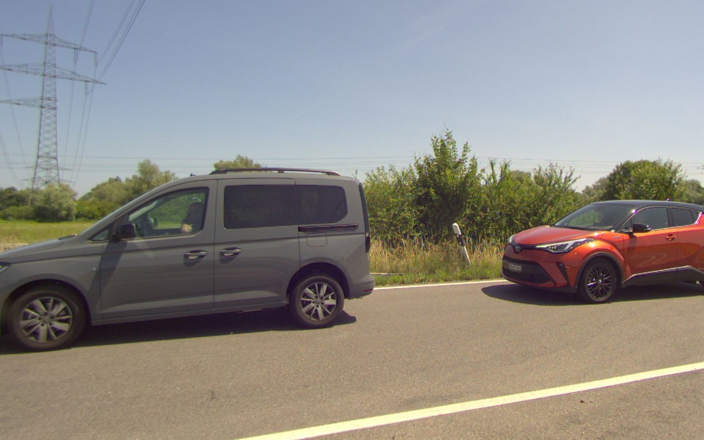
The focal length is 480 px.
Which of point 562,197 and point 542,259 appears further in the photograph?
point 562,197

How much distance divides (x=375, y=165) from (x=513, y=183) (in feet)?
19.1

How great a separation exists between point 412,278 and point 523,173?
1357cm

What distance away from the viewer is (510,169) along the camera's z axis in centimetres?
2056

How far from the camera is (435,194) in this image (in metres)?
18.9

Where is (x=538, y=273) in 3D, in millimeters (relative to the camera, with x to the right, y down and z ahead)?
(2842, 789, 7148)

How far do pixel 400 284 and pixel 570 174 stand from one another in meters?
14.8

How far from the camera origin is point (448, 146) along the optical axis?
1919 centimetres

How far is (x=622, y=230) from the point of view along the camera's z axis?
7.34 meters

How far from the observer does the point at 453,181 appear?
1857cm

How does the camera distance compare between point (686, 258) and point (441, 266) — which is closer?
point (686, 258)

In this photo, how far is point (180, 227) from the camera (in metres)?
5.47

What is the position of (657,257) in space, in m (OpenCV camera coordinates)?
(4.88, 0.58, 7.35)

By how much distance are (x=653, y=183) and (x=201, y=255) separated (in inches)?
872

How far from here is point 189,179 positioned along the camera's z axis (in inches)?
216

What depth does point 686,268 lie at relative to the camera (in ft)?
25.2

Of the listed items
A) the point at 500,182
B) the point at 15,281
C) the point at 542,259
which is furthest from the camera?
the point at 500,182

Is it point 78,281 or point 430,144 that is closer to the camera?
point 78,281

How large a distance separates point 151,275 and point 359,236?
2.35 m

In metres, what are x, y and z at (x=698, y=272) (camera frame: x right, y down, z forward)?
(5.79, 0.86, 7.67)

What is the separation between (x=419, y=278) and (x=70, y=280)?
5.79 metres

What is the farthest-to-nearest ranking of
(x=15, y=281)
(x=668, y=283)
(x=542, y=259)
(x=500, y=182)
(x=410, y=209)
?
(x=500, y=182) > (x=410, y=209) > (x=668, y=283) > (x=542, y=259) > (x=15, y=281)

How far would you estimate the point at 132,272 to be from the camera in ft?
17.1
